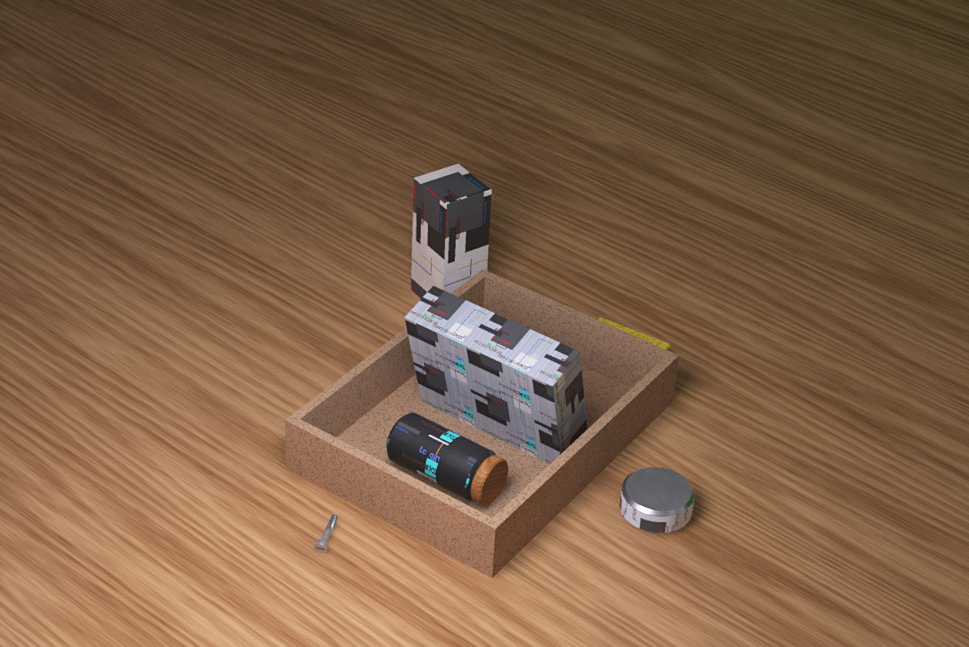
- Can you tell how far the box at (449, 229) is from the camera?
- 2.27 metres, roughly.
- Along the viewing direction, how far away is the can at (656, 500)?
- That's 2.02 metres.
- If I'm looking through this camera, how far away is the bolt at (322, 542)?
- The depth is 1.97 metres.
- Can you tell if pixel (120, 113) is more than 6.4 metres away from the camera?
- no
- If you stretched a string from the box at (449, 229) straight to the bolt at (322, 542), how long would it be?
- I get 0.49 metres.
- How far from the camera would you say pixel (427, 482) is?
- Estimated at 2.08 metres.
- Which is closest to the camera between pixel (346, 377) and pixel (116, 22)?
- It looks like pixel (346, 377) is nearer.
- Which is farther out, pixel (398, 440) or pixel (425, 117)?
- pixel (425, 117)
